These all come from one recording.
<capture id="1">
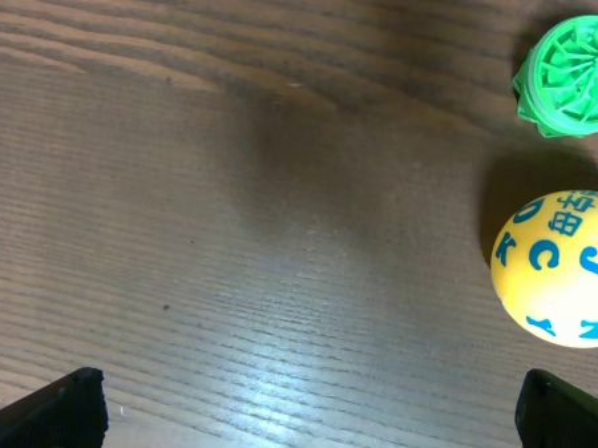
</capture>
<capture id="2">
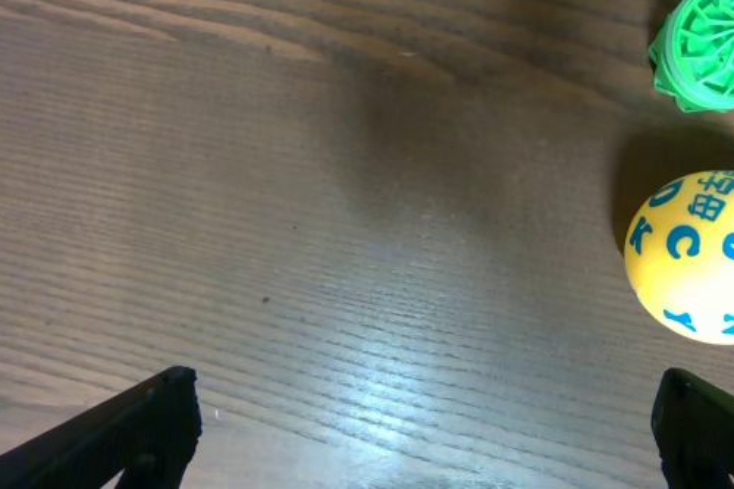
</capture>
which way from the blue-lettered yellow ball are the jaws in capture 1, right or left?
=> left
